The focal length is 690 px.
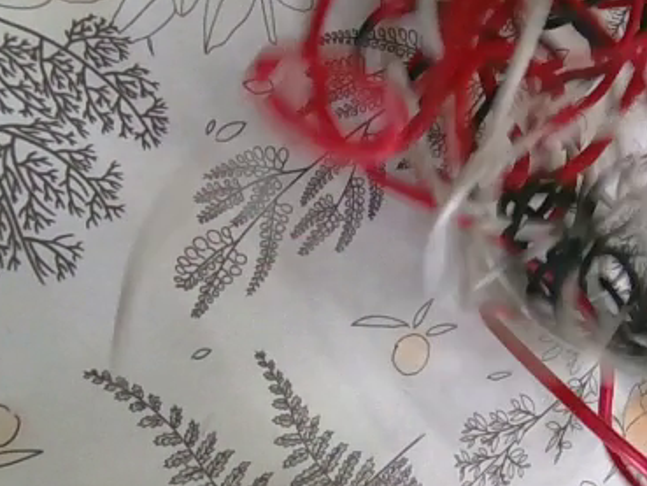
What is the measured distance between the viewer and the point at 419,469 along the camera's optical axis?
0.429ft

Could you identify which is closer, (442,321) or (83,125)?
(83,125)

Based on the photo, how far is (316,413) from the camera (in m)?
0.125

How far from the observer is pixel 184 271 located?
0.119 metres

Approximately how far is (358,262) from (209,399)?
3.7 cm

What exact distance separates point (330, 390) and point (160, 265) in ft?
0.125

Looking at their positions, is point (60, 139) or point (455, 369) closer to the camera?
point (60, 139)

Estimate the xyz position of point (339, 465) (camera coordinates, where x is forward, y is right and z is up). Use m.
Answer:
(0.125, 0.003, -0.042)

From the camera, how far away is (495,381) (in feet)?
0.455

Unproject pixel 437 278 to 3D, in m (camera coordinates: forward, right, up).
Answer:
(0.136, 0.023, -0.007)

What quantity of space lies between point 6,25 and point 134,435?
2.70 inches

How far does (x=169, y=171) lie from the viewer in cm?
12.0

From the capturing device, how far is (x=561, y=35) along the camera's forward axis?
0.145 m

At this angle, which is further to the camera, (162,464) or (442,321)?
(442,321)

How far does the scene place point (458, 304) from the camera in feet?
0.451

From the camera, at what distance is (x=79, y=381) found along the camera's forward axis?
111mm

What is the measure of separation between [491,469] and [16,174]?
104 millimetres

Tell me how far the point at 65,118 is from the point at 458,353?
0.275 ft

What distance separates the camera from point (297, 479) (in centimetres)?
12.2

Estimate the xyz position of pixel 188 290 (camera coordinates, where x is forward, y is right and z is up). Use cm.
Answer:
(11.9, -2.3, -0.8)

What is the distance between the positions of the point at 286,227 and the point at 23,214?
43 mm
